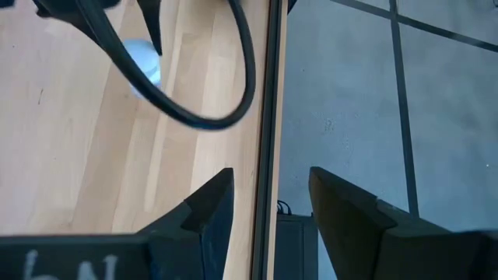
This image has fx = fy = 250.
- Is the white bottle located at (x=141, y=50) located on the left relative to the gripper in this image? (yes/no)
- Yes
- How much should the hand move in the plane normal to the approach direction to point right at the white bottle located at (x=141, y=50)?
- Left 12.6 centimetres; up 4.9 centimetres
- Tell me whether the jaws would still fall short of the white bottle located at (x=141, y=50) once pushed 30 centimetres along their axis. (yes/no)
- No
